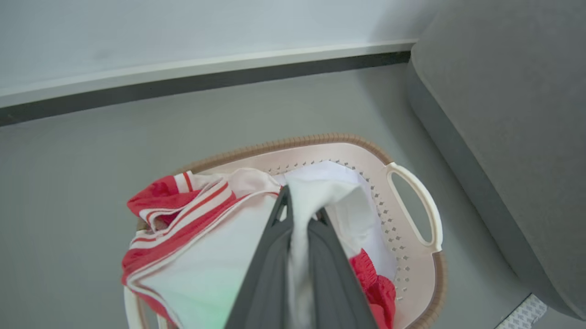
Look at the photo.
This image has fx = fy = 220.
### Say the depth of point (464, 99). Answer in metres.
0.365 m

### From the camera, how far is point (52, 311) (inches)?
10.9 in

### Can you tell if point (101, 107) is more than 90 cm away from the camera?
nope

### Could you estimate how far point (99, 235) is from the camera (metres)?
0.324 m

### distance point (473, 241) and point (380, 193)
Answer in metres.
0.290 m

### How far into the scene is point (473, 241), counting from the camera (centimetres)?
43.2 cm

